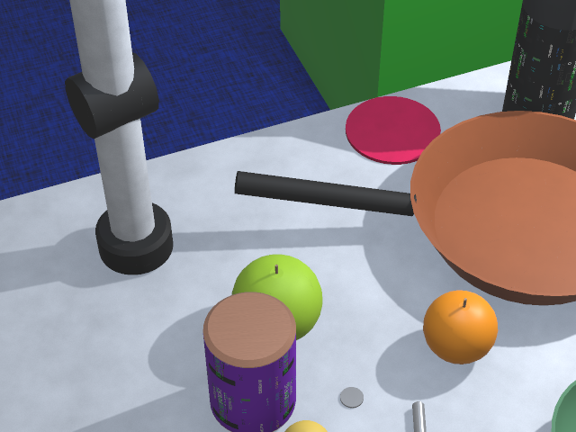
Tell me the distance from the viewpoint to the can at (251,362). Around 86.7 cm.
For this image, determine the depth of the coin at (351,397). Around 97.1 cm.
Could you estimate how far the coaster at (391,130) is from the camera? Around 119.1 cm.
How far off is the spot at pixel (190,213) from whoever took this picture? Around 111.7 cm.
The spot at pixel (454,330) closer than 40 cm to the lens? Reply YES or NO. NO.
Estimate the distance that separates the can at (251,362) and the coin at (351,397). Around 14.0 cm.
depth of the spot at pixel (291,368) Around 90.4 cm.
The spot at pixel (295,246) is how far from the camera? Around 108.9 cm.
